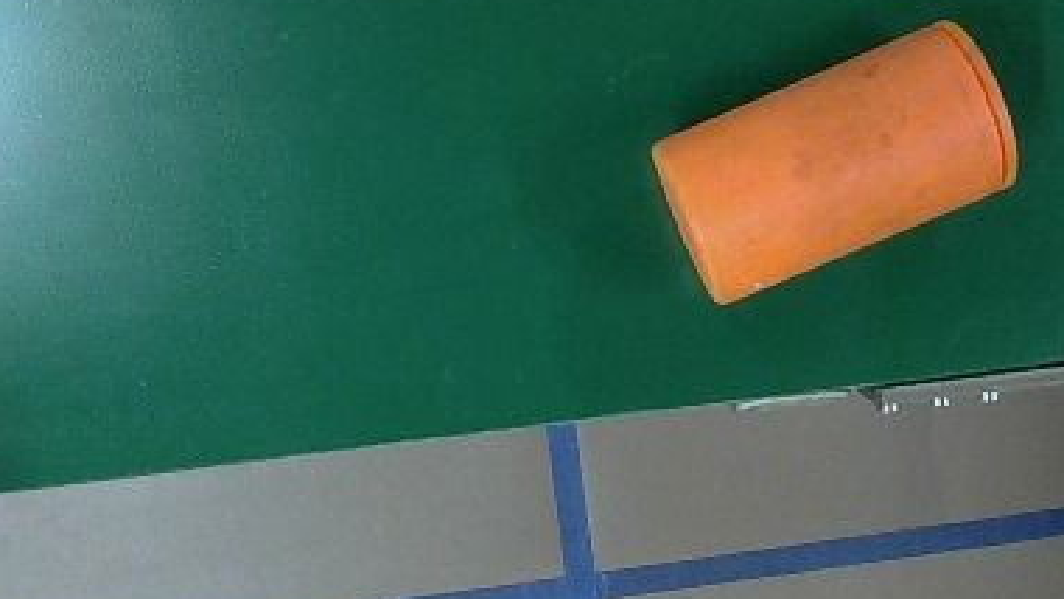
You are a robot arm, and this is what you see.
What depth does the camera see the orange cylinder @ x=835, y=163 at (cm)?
about 32.9cm
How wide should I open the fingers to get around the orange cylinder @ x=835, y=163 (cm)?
about 4.6cm
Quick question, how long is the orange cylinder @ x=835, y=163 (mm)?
about 88mm
